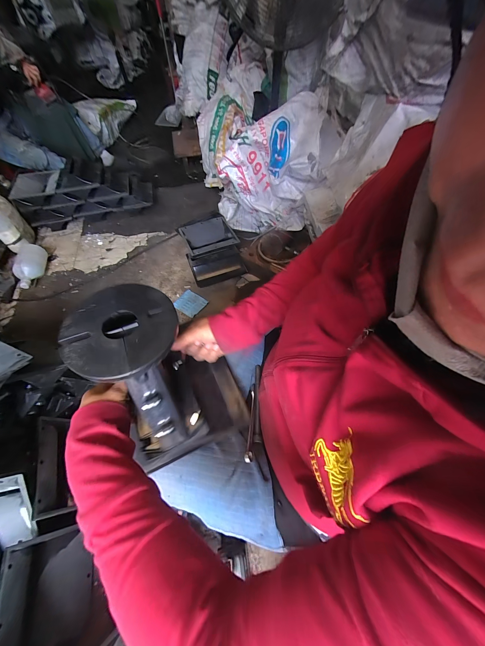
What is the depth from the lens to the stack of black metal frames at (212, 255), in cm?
115.7
